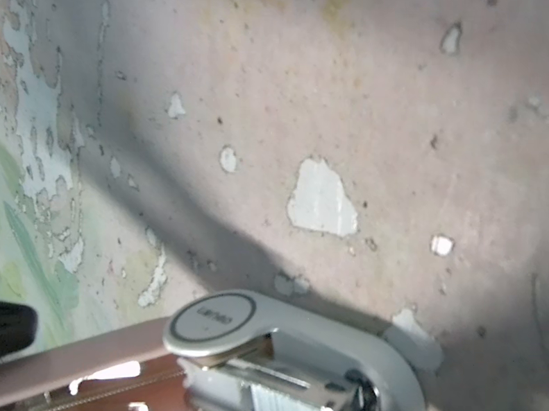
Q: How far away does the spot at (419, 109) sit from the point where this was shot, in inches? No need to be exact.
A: Depth: 3 inches.
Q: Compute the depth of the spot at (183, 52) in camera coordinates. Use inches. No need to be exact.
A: It's 5 inches away.
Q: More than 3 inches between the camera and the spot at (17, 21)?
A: Yes
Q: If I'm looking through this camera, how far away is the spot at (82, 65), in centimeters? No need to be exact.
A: Close to 17 centimeters.
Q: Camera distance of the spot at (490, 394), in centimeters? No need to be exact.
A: The spot at (490, 394) sits about 9 centimeters away.
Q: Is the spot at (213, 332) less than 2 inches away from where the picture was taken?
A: No
